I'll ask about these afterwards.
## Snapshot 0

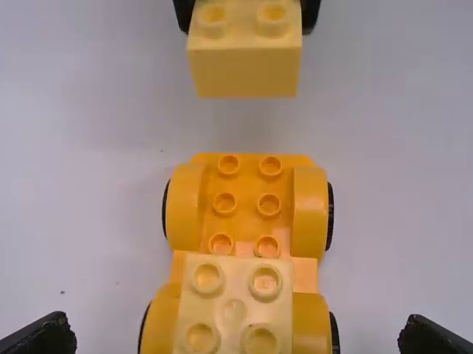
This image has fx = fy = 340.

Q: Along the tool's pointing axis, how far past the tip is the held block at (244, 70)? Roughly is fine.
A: About 3 centimetres.
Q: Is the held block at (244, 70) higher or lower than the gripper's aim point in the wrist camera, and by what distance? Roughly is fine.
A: Should be 7 centimetres up.
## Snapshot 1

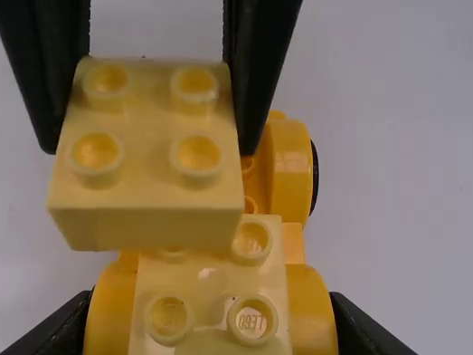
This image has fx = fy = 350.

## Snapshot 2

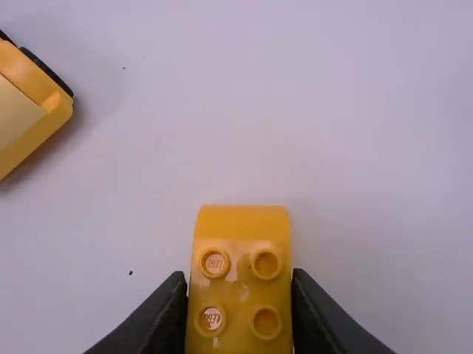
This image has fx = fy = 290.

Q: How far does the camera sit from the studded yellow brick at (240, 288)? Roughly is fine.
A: Around 9 centimetres.
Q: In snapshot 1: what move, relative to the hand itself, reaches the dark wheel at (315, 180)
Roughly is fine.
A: Head 3 centimetres to the right, 3 centimetres up and 2 centimetres forward.
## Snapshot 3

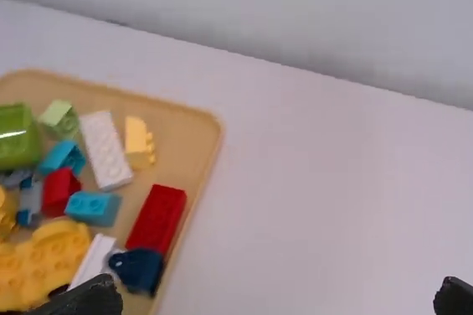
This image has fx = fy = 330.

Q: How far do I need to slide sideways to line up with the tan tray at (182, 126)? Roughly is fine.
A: Around 11 centimetres to the left.
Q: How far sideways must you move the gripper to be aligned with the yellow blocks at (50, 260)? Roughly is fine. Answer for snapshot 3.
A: Roughly 18 centimetres to the left.
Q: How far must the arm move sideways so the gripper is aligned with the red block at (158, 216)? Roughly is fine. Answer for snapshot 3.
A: Should be 10 centimetres to the left.
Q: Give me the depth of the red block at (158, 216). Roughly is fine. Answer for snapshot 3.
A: Estimated at 29 centimetres.
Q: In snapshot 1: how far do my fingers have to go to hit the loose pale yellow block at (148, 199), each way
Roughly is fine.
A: 1 centimetre to the left, 4 centimetres up and 2 centimetres back to get there.
